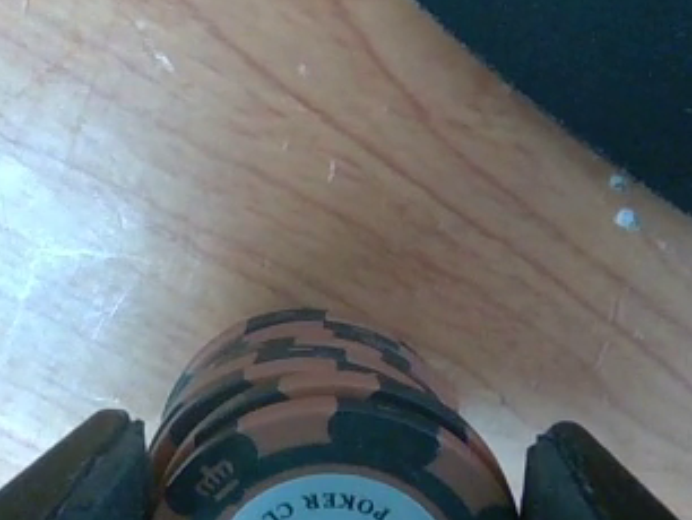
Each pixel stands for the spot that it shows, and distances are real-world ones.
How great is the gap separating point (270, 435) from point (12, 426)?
0.168 feet

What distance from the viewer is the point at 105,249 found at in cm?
11.6

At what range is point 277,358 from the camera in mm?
102

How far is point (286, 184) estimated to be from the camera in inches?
4.47

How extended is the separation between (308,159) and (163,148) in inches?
0.73

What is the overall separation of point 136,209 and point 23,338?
24mm

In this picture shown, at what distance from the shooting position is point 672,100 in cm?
10.8

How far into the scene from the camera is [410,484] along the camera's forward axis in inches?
3.56

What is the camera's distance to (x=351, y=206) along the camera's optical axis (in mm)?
114

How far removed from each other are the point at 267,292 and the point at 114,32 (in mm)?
39

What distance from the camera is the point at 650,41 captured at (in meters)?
0.11

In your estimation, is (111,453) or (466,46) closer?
(111,453)

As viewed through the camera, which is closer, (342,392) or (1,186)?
(342,392)

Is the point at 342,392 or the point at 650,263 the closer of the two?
the point at 342,392

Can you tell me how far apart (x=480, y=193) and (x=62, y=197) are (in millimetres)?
54

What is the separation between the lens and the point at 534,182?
4.46 inches

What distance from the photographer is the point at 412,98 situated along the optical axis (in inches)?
4.34

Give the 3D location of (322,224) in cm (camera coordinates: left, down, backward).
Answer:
(0.3, -0.5, -11.5)

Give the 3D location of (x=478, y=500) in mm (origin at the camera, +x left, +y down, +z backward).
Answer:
(-13, 24, -92)

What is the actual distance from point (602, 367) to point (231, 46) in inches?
2.54

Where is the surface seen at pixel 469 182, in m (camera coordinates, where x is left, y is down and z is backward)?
(-0.016, -0.010, -0.113)
